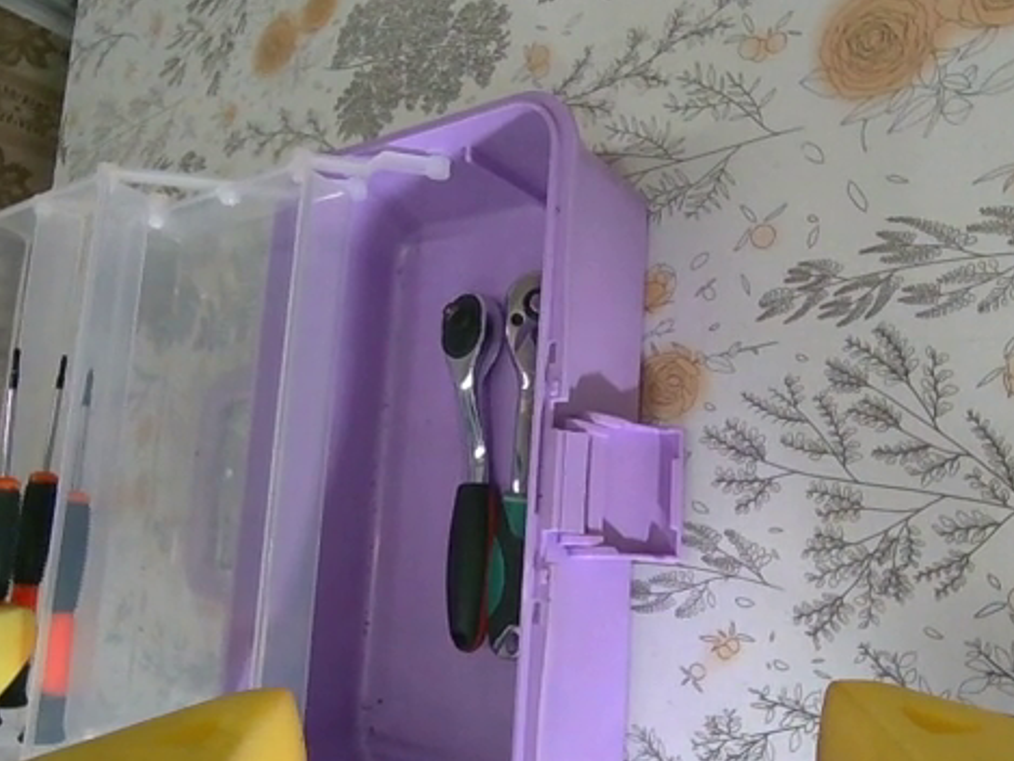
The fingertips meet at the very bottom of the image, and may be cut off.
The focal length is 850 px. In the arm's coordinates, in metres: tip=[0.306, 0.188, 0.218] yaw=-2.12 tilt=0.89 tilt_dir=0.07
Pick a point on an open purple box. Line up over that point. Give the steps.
Open purple box: pixel (599, 625)
Going straight down, the gripper lands at: (948, 650)
Error right in the picture ≈ -0.103 m
Error up in the picture ≈ 0.009 m
Picture right, in the arm's axes = (cos(yaw), sin(yaw)) = (cos(-2.12), sin(-2.12)) = (-0.522, -0.853)
Picture up, in the arm's axes = (-sin(yaw), cos(yaw)) = (0.853, -0.522)
Move = error right × picture right + error up × picture up = -0.103 × (-0.522, -0.853) + 0.009 × (0.853, -0.522) = (0.061, 0.083) m
Goal = tip + move = (0.306, 0.188) + (0.061, 0.083) = (0.367, 0.271) m
Distance to move = √(0.061² + 0.083²) = 0.103 m
Already lined up (within 0.02 m)? 0.103 ≥ 0.02, so no
